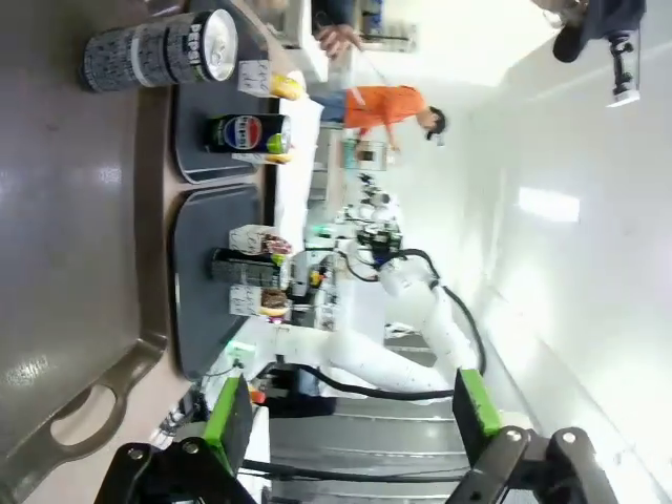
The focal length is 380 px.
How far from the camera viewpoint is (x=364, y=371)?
0.968 meters

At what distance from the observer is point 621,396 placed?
141.7 cm

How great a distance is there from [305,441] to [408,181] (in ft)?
8.788

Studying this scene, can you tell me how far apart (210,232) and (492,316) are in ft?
9.436

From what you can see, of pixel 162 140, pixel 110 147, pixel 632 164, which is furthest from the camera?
pixel 632 164

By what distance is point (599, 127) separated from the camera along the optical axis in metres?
1.621

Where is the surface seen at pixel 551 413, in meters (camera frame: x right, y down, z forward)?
(1.371, 0.990, 2.006)

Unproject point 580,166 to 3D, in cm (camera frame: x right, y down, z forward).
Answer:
(140.2, -52.2, 183.0)

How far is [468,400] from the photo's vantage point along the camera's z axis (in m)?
0.105

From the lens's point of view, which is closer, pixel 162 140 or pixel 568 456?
pixel 568 456

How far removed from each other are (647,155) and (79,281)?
1.997m

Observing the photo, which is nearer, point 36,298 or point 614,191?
point 36,298

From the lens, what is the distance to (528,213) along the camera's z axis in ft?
8.034

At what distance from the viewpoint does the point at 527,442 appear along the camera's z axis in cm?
8.3

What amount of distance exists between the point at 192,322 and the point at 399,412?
3498mm

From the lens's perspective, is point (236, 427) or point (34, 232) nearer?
point (236, 427)

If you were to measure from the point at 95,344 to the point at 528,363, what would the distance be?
2678 mm

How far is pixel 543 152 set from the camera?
2215 millimetres

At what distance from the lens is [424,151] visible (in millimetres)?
3424

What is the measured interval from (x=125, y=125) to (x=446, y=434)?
393.4 cm

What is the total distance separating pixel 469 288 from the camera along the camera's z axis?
11.416ft

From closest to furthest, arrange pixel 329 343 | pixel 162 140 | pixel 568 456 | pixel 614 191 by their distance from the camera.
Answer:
pixel 568 456
pixel 162 140
pixel 329 343
pixel 614 191

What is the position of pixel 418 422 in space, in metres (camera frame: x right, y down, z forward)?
(0.831, 1.665, 3.532)
